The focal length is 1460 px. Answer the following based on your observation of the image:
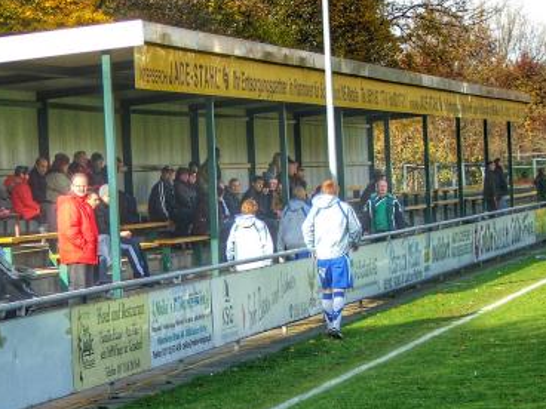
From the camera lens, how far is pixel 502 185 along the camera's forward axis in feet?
123

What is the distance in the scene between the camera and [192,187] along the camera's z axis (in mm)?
23016

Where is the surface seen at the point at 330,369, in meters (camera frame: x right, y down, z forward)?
(0.55, 1.59, 14.06)

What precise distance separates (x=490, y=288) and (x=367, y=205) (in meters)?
4.57

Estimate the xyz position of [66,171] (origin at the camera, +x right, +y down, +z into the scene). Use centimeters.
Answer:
(-298, -48, 2101)

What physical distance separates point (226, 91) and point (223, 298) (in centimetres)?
409

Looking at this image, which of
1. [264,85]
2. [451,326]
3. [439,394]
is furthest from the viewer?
[264,85]

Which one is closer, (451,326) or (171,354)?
(171,354)

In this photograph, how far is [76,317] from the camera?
12.2m

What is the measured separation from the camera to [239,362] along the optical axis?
15453 millimetres

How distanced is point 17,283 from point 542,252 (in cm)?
2103

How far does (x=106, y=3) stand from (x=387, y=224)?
51.6 feet

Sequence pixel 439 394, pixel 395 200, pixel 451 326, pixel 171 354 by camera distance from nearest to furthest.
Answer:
pixel 439 394 < pixel 171 354 < pixel 451 326 < pixel 395 200

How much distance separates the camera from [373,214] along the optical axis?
25.7m

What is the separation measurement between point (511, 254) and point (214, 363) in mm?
17483

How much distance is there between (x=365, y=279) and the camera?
20.7 meters

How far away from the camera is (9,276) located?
13.1 meters

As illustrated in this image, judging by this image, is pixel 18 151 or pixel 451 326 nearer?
pixel 451 326

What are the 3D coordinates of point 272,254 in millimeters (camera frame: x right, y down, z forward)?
(-9, 584, 17214)

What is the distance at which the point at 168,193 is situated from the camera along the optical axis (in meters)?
23.1

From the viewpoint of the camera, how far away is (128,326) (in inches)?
522

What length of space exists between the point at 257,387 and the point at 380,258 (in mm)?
8613

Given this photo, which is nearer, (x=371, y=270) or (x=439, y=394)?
(x=439, y=394)
